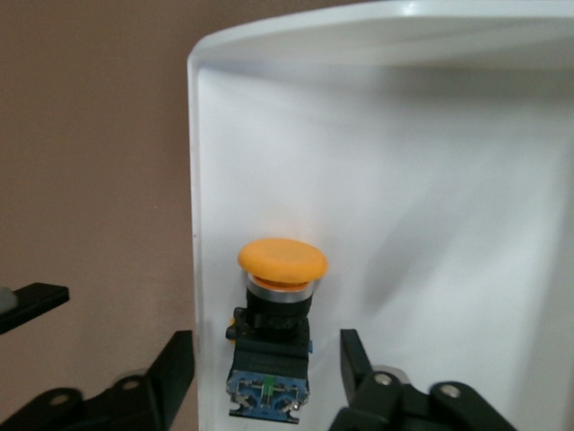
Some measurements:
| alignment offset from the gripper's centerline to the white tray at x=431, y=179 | 79 millimetres right and 77 millimetres up |
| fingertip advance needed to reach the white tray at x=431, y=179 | 9 millimetres |
